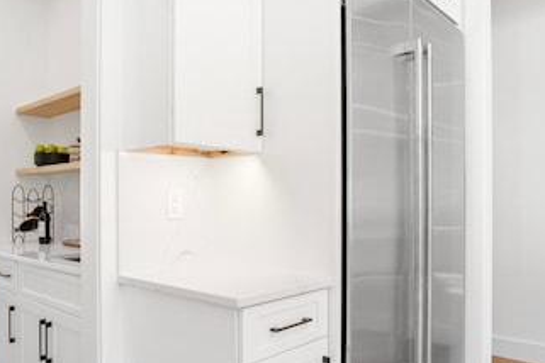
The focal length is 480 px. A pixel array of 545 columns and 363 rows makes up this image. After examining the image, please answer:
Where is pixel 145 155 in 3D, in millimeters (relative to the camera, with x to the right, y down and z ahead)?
(-505, -101, 1836)

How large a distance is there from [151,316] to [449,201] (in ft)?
5.31

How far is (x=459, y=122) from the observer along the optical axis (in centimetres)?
264

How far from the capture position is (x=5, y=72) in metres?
3.11

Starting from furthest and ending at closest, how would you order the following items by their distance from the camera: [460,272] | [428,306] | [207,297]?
[460,272], [428,306], [207,297]

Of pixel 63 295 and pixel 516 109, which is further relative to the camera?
pixel 516 109

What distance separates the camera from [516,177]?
3616mm

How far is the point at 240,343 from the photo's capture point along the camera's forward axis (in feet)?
4.49

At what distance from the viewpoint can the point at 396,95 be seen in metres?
2.04

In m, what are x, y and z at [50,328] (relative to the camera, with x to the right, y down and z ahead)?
(-1.02, 0.67, 2.06)

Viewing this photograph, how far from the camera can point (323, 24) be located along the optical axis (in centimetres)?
178

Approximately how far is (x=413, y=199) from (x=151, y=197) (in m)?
1.12

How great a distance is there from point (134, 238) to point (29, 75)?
7.00 ft

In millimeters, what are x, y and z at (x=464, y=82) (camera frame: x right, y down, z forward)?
(1028, -533, 2743)

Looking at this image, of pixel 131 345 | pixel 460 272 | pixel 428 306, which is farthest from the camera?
pixel 460 272

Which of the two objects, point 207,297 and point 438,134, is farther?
point 438,134

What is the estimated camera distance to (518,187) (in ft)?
11.8

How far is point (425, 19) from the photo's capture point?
2.32 metres

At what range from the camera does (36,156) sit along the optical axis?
9.54 feet

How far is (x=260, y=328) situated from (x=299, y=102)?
33.6 inches

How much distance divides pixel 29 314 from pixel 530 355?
3.30 m

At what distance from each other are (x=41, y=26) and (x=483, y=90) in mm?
2954

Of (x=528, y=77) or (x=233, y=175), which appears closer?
(x=233, y=175)
